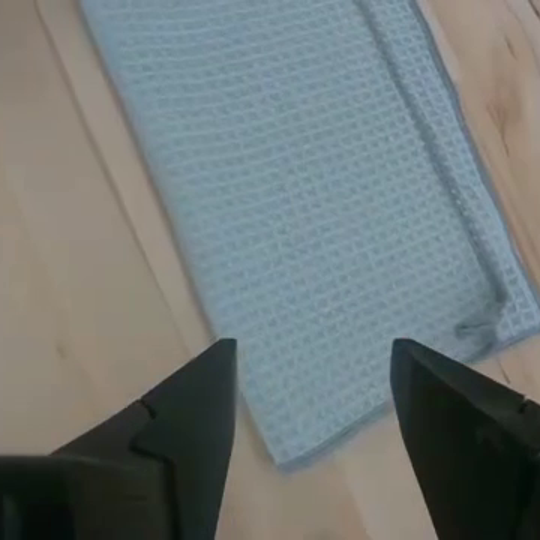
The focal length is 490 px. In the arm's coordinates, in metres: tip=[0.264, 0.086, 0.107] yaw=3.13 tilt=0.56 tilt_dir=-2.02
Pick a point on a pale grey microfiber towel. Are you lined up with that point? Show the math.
Pale grey microfiber towel: at (288, 96)
Spot straight below the gripper: (223, 347)
Offset right in the picture ~ 0.033 m
Offset up in the picture ~ 0.133 m
Picture right, in the arm's axes = (cos(yaw), sin(yaw)) = (cos(3.13), sin(3.13)) = (-1.000, 0.012)
Picture up, in the arm's axes = (-sin(yaw), cos(yaw)) = (-0.012, -1.000)
Move = offset right * picture right + offset up * picture up = 0.033 * (-1.000, 0.012) + 0.133 * (-0.012, -1.000) = (-0.035, -0.133) m
Target = tip + move = (0.264, 0.086) + (-0.035, -0.133) = (0.229, -0.047) m
Length of the move = sqrt((-0.035)**2 + (-0.133)**2) = 0.138 m
Lined up (within 0.02 m)? 0.138 >= 0.02, so no
